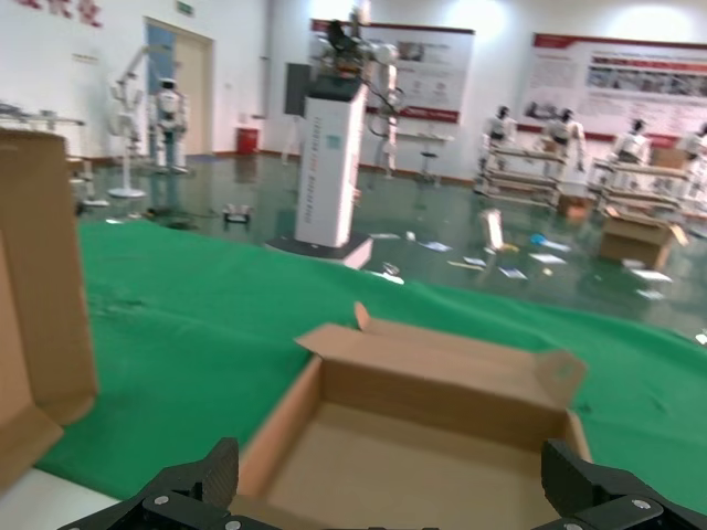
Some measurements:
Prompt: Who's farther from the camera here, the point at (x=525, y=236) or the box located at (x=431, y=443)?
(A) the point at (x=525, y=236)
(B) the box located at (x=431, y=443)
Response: A

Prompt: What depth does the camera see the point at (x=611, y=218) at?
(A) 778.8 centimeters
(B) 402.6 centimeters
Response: B

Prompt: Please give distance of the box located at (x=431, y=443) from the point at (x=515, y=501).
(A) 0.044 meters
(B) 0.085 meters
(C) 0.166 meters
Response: B

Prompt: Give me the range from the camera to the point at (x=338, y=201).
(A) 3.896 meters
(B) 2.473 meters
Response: B

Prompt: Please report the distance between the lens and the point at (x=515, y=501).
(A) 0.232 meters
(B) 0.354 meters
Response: B

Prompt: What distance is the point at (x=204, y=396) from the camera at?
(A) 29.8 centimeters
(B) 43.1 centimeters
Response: B

